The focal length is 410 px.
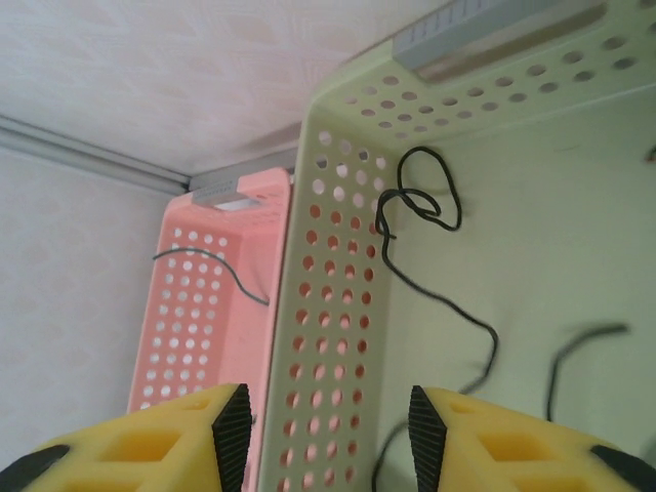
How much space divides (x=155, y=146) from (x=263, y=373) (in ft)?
1.235

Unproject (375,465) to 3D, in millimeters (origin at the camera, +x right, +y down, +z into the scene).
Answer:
(29, 133, 247)

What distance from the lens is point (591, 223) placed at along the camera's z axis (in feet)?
0.598

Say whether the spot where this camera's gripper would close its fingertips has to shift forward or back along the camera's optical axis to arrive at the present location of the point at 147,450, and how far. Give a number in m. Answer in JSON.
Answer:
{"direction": "back", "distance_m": 0.021}

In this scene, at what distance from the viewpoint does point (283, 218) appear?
0.224 metres

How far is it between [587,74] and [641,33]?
25 millimetres

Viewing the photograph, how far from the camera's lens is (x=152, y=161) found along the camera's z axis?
22.42 inches

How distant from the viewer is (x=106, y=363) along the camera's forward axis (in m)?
0.590

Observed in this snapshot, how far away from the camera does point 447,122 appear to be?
23.0cm

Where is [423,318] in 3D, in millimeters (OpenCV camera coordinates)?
(57, 41, 241)

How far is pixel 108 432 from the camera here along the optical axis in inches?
2.69

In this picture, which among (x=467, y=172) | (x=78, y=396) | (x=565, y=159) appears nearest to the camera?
(x=565, y=159)

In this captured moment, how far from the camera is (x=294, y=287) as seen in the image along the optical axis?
22.1cm

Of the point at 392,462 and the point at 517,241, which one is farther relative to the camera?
the point at 392,462

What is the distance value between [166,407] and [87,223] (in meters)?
0.589

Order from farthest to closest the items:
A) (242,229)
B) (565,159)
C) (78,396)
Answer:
(78,396) → (242,229) → (565,159)

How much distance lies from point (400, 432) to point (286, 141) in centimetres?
27.8

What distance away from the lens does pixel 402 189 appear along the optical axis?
0.812 feet

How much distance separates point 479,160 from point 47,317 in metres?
0.579

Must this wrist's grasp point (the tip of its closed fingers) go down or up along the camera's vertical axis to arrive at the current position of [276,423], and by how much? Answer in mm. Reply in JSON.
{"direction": "down", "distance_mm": 56}

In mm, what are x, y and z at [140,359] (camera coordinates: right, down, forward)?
(-170, 100, 366)

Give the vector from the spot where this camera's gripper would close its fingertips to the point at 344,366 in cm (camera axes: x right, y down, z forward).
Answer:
(1.0, 3.4, 14.7)

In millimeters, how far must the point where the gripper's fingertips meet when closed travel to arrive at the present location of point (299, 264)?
135

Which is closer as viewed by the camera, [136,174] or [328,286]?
[328,286]

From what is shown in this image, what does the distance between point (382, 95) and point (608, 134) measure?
0.109 metres

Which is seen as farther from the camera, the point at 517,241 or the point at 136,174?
the point at 136,174

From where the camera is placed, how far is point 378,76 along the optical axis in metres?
0.205
